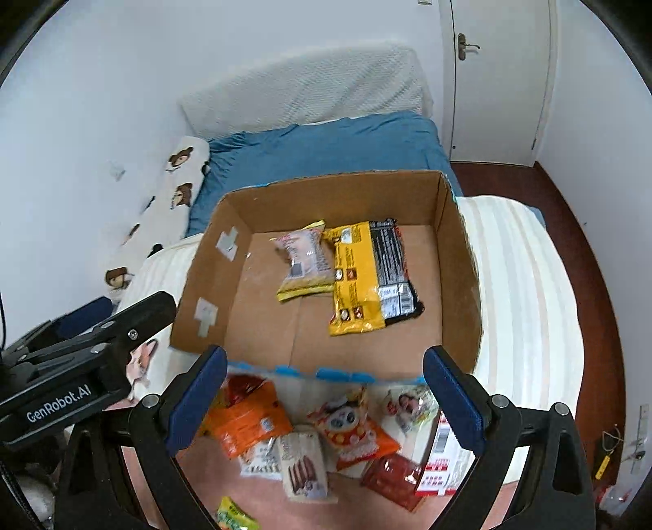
Q: Along the viewing direction, how far away is the orange bag located at 244,424? Write "N/A" for anything that's not in the picture.
A: I'd say 29.2 centimeters.
Q: I want to know how far the red-white pack located at 442,457 is from the camera. Write "N/A" for anything that's not in the picture.
A: Depth: 23.6 centimeters.
Q: Looking at this photo, what's the depth of the spot at pixel 430,340?
A: The camera is 31.3 centimeters from the spot at pixel 430,340.
